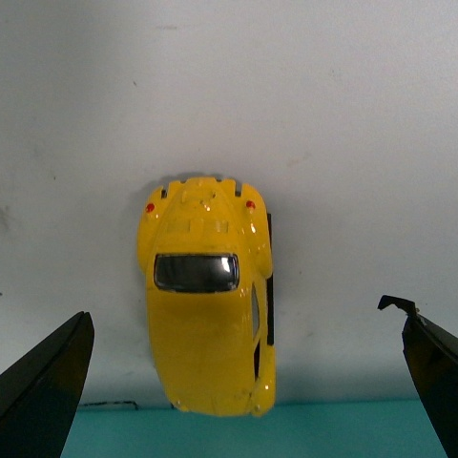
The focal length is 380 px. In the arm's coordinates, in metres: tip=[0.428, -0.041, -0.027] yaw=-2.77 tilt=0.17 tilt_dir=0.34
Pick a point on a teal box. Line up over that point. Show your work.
Teal box: at (330, 432)
Where the gripper would land: (242, 288)
Error right in the picture ≈ 0.044 m
Error up in the picture ≈ -0.087 m
Picture right, in the arm's axes = (cos(yaw), sin(yaw)) = (cos(-2.77), sin(-2.77)) = (-0.932, -0.363)
Picture up, in the arm's axes = (-sin(yaw), cos(yaw)) = (0.363, -0.932)
Move = error right · picture right + error up · picture up = 0.044 · (-0.932, -0.363) + (-0.087) · (0.363, -0.932) = (-0.073, 0.065) m
Goal = tip + move = (0.428, -0.041) + (-0.073, 0.065) = (0.355, 0.024) m
Length of the move = √((-0.073)² + 0.065²) = 0.098 m
Already lined up (within 0.02 m)? 0.098 ≥ 0.02, so no
